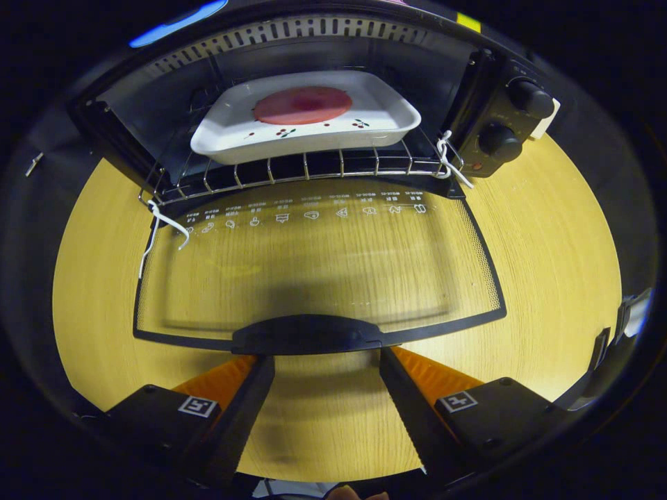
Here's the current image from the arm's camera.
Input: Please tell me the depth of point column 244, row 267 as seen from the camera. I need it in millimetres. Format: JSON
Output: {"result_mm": 155}
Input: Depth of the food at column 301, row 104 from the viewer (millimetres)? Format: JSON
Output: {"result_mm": 154}
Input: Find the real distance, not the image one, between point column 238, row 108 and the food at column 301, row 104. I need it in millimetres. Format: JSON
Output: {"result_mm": 62}
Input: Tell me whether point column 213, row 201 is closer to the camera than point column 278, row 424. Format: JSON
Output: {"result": false}
